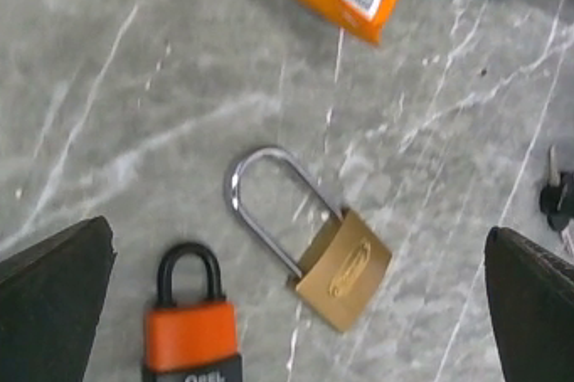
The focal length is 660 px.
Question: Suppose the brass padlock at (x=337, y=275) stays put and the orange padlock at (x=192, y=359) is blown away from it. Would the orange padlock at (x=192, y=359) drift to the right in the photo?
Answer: no

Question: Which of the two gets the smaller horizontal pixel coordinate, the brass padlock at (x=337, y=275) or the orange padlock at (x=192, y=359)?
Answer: the orange padlock

